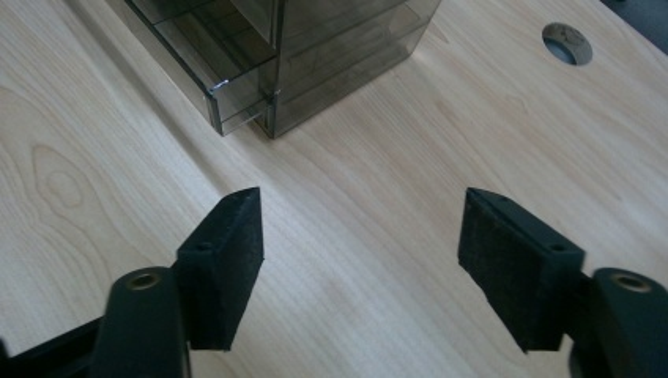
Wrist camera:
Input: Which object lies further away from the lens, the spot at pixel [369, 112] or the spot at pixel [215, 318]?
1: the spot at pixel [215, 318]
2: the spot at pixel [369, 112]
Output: 2
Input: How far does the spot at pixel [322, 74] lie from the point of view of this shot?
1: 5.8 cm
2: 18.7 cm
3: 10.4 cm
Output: 2
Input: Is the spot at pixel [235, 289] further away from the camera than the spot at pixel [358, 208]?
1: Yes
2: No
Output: 2
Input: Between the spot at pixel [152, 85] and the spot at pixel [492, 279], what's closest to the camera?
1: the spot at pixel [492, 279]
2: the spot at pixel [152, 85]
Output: 1
